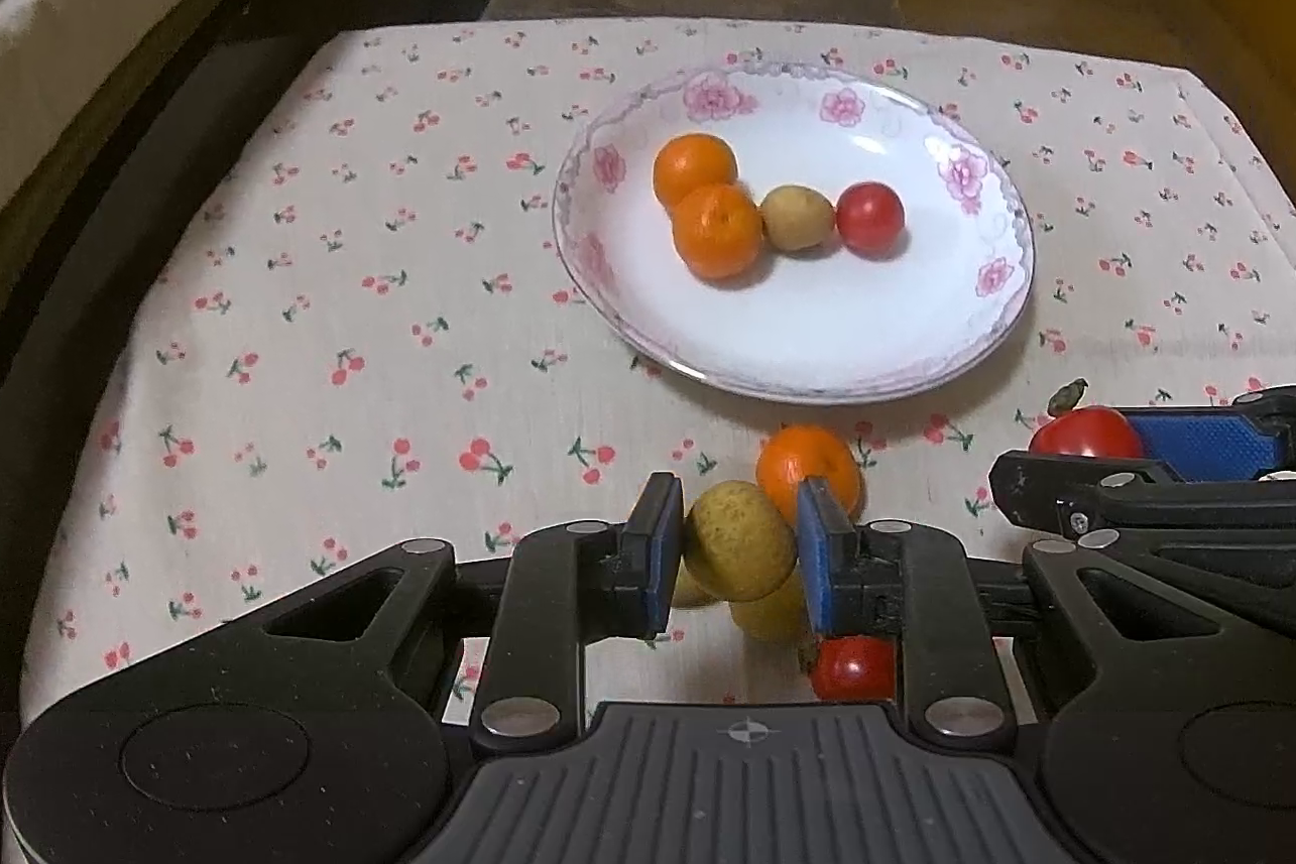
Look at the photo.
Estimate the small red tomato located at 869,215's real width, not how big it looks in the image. ~2.7 centimetres
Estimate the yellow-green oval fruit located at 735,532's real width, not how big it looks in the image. ~2.2 centimetres
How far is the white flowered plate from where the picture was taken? ~28.1 centimetres
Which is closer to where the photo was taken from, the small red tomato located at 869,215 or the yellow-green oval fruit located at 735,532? the yellow-green oval fruit
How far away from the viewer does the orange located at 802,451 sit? ~22.8 centimetres
